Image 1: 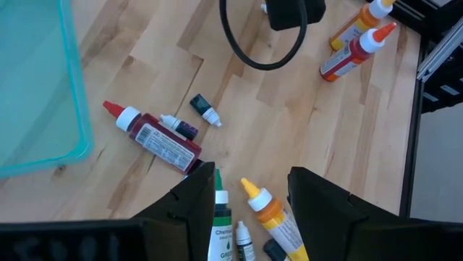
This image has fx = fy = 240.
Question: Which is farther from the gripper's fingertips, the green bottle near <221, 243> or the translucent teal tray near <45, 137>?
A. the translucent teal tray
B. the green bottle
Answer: A

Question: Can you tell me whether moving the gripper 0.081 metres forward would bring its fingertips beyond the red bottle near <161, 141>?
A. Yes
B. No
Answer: B

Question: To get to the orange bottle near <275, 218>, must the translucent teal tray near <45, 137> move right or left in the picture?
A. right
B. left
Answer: A

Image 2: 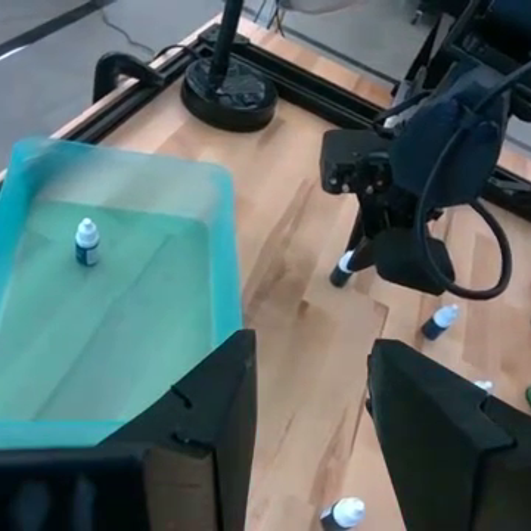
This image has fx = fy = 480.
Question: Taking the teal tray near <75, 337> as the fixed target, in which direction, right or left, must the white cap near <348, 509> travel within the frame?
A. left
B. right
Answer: A

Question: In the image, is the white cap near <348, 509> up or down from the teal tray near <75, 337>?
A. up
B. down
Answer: B

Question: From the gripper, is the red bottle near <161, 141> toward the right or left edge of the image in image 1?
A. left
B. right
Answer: A

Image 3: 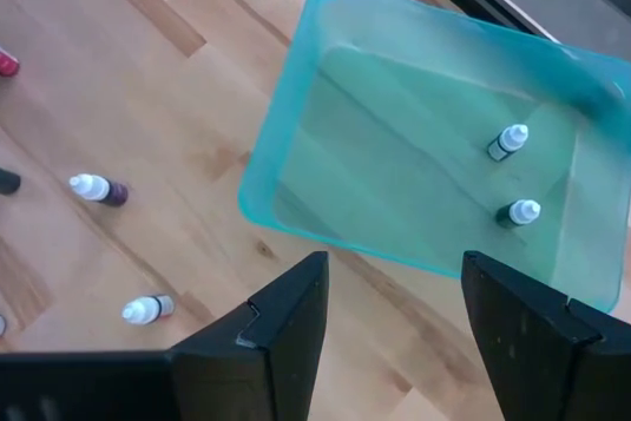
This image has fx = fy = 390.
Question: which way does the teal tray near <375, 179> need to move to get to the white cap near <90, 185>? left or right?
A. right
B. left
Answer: B

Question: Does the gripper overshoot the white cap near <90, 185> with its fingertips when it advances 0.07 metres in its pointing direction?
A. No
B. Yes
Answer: A

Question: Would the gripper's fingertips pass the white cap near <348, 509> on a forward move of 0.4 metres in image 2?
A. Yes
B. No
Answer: A

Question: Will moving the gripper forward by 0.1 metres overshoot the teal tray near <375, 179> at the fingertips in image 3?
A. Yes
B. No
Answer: B

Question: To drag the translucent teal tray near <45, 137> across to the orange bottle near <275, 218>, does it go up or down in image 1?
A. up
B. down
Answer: B

